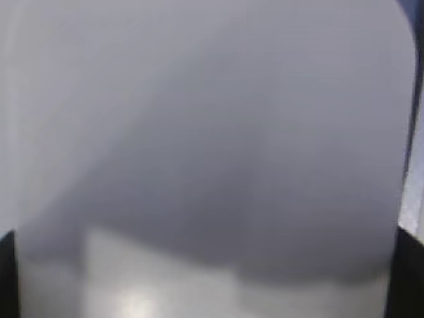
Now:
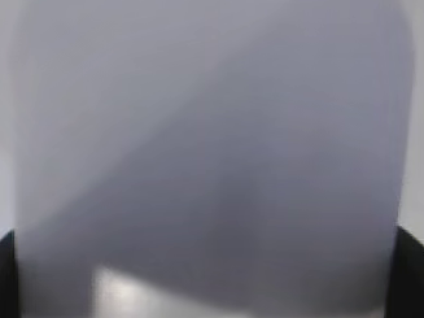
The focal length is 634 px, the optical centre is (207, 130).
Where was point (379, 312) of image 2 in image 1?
on the gripper
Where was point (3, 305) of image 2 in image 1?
on the gripper
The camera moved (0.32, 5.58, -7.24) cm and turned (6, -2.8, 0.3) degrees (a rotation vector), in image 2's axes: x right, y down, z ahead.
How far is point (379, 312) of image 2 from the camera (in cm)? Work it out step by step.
In image 1: it moves with the camera, so can't triangulate
Depth by eye: about 10.6 cm
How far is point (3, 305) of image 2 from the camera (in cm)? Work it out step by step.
In image 1: it moves with the camera, so can't triangulate
Depth by eye: about 9.4 cm
